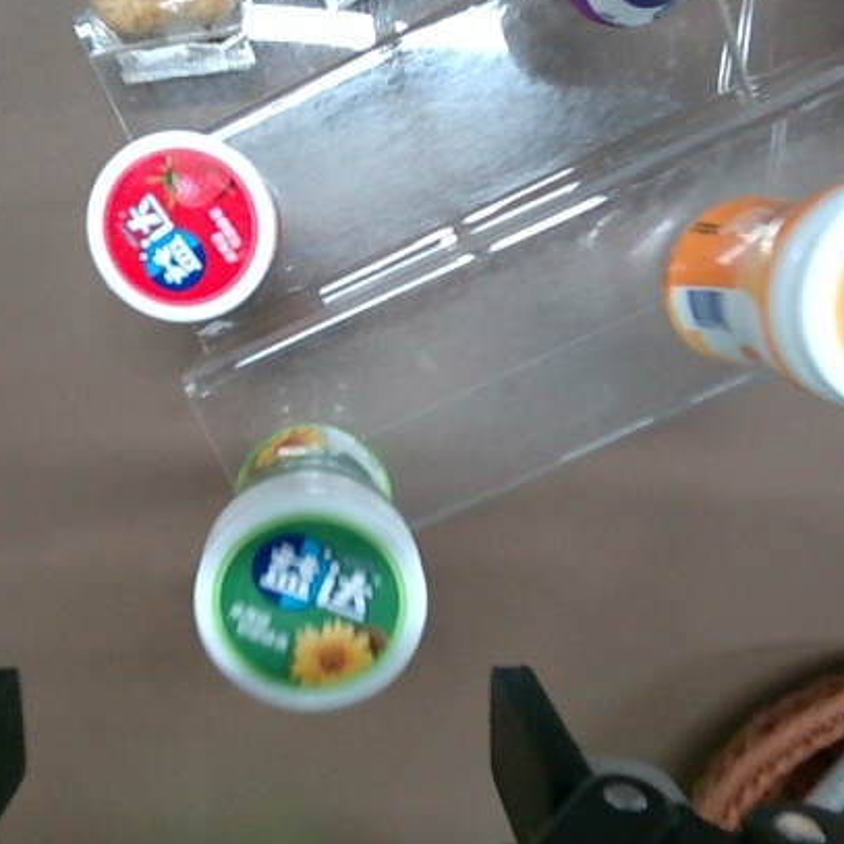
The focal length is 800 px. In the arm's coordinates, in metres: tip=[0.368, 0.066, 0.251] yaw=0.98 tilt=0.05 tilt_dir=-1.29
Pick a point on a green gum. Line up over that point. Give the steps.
Green gum: at (310, 592)
Going straight down, the gripper lands at: (277, 608)
Offset right in the image ≈ 0.007 m
Offset up in the image ≈ 0.004 m
Image right, in the arm's axes = (cos(yaw), sin(yaw)) = (cos(0.98), sin(0.98)) = (0.557, 0.830)
Image up, in the arm's axes = (-sin(yaw), cos(yaw)) = (-0.830, 0.557)
Move = offset right · image right + offset up · image up = 0.007 · (0.557, 0.830) + 0.004 · (-0.830, 0.557) = (0.001, 0.008) m
Target = tip + move = (0.368, 0.066) + (0.001, 0.008) = (0.369, 0.074) m
Length of the move = √(0.001² + 0.008²) = 0.008 m
Lined up before the move (within 0.02 m)? 0.008 < 0.02, so yes
